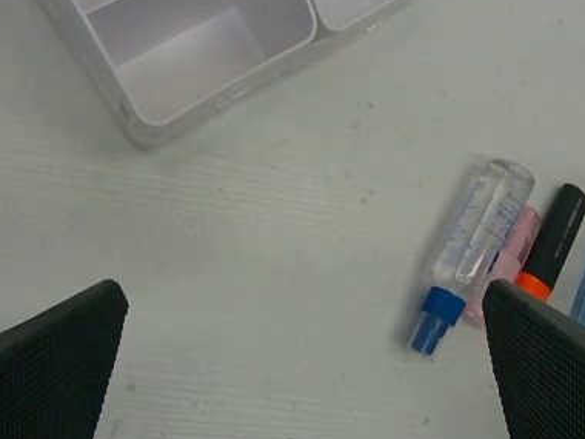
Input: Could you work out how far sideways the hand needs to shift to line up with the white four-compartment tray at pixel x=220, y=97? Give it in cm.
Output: left by 4.2 cm
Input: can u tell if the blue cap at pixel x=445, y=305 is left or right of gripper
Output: right
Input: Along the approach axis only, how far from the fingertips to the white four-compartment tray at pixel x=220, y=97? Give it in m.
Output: 0.150 m
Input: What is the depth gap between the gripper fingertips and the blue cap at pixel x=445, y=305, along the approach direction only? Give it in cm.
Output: 11.3 cm
